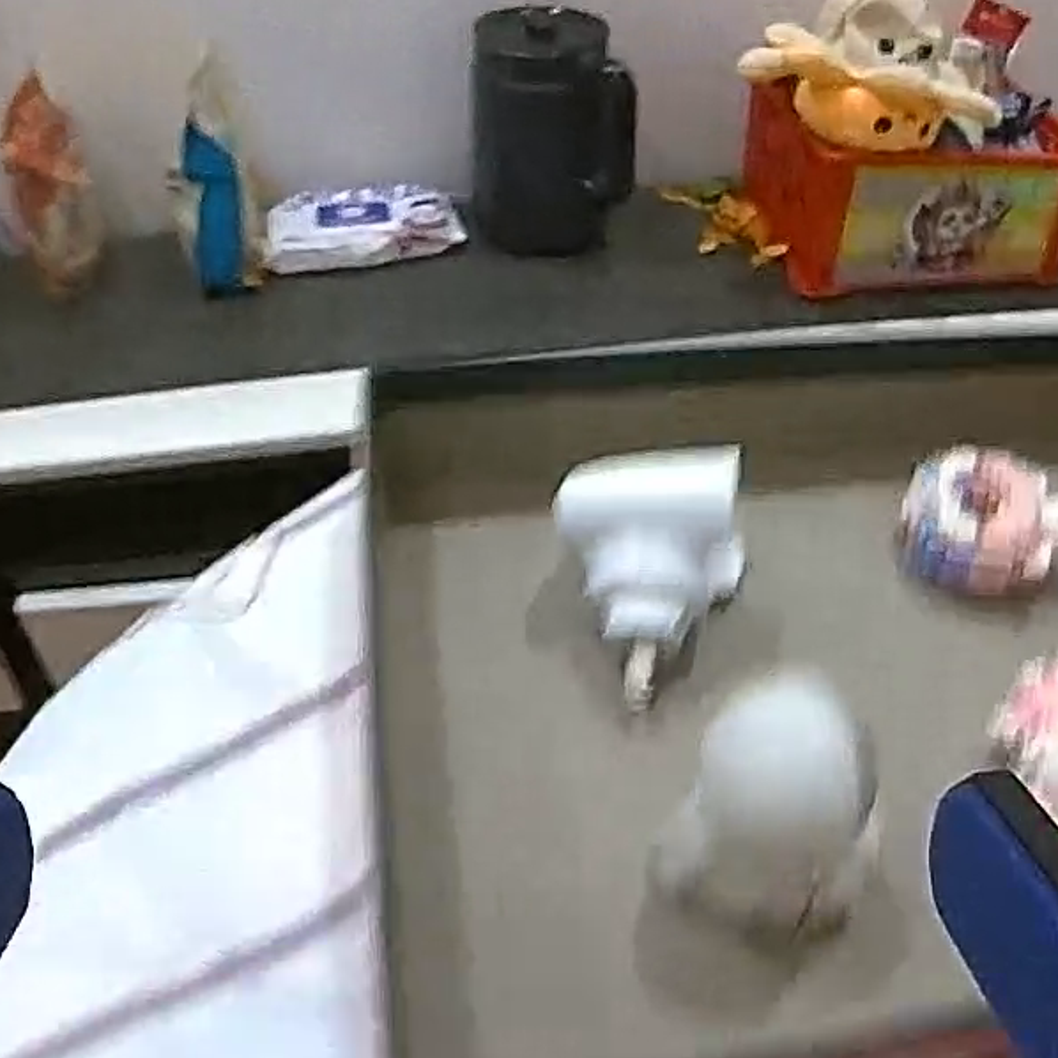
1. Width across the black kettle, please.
approximately 15.7 centimeters
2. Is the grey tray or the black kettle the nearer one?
the grey tray
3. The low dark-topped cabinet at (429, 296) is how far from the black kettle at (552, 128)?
approximately 19.7 centimeters
